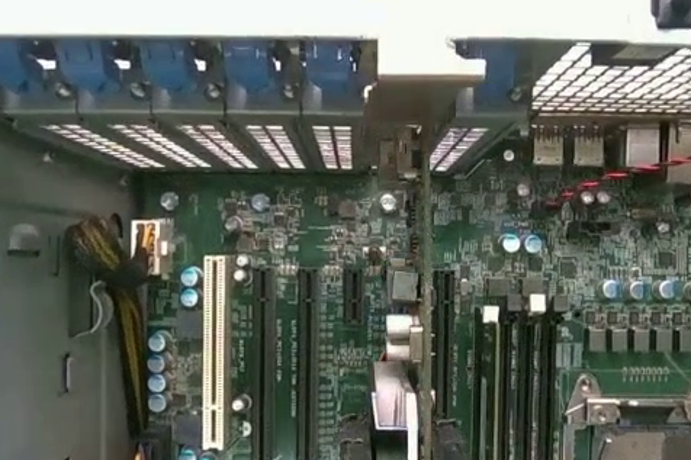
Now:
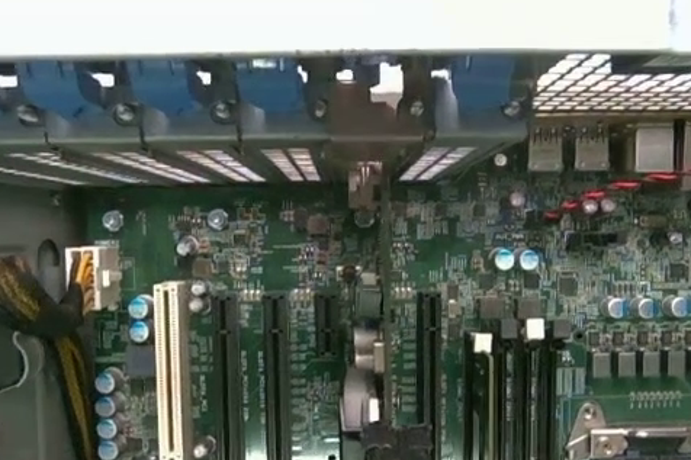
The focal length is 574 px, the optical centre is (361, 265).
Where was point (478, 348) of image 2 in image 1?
[486, 319]
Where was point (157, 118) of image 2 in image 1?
[238, 95]
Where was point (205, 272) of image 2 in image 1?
[248, 248]
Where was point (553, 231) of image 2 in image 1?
[555, 220]
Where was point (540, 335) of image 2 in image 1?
[542, 309]
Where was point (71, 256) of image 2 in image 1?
[137, 227]
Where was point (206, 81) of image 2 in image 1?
[278, 68]
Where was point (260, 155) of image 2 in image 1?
[310, 134]
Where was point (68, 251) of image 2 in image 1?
[134, 223]
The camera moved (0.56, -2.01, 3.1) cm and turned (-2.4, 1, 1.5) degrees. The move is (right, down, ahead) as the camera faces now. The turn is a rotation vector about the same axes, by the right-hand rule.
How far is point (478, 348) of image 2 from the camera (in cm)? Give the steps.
In image 1: (486, 319)
Lens distortion: small
With the camera's turn undone = (486, 319) rotated by (2.4, -1, -1.5) degrees = (476, 292)
Shift in y = 292 − 348 = -56 px
Pixels from centre = 292 − 265 = 27 px
Depth = (focal length × move down − pixels from centre × move ahead) / shift = (574 × (-2.01) − 27 × 3.1) / (-56) = (-1153.74 − 83.7) / (-56) = -1237.44 / (-56) = 22.1 cm
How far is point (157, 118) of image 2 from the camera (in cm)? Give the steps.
In image 1: (238, 95)
Lens distortion: small
With the camera's turn undone = (238, 95) rotated by (2.4, -1, -1.5) degrees = (221, 71)
Shift in x = 221 − 157 = 64 px
Pixels from centre = 221 − 361 = -140 px
Depth = (focal length × move right − pixels from centre × move ahead) / shift = (574 × 0.56 − (-140) × 3.1) / 64 = (321.44 − (-434)) / 64 = 755.44 / 64 = 11.8 cm
